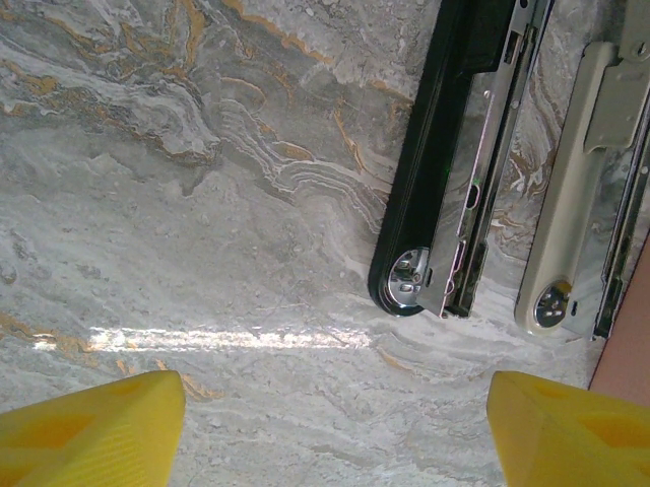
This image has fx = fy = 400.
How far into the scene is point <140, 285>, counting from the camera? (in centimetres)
14.7cm.
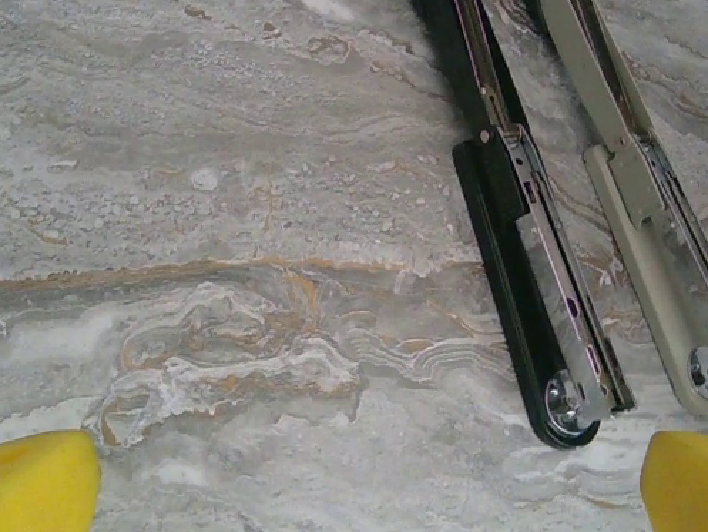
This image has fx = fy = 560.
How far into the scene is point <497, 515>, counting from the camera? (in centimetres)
23.9cm.
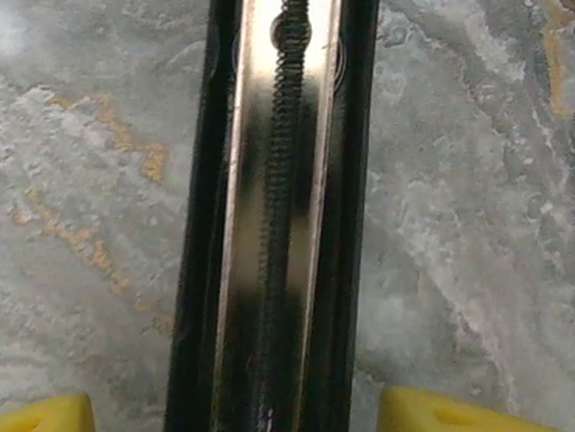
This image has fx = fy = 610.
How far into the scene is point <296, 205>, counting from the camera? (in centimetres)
7.8cm.
